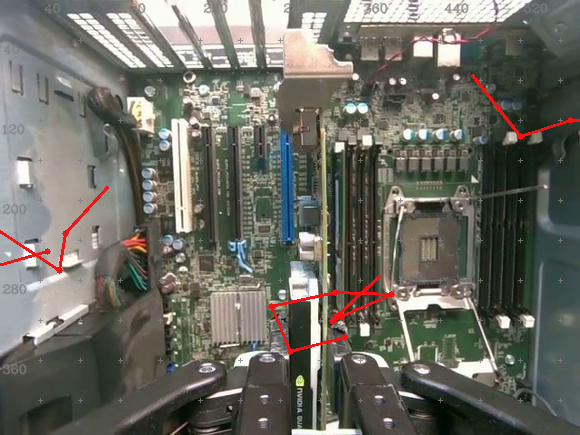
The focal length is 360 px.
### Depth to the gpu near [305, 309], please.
12.5 cm.

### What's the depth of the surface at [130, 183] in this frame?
27.7 cm.

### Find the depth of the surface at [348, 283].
29.1 cm.

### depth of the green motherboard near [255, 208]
28.7 cm.

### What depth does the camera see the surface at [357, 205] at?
28.7 cm.

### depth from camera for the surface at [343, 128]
28.3 cm.

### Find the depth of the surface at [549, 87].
27.1 cm.

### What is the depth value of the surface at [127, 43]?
21.9 cm.

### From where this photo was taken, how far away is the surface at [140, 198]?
28.2 cm.

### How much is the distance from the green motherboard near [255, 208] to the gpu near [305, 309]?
17.0 cm.

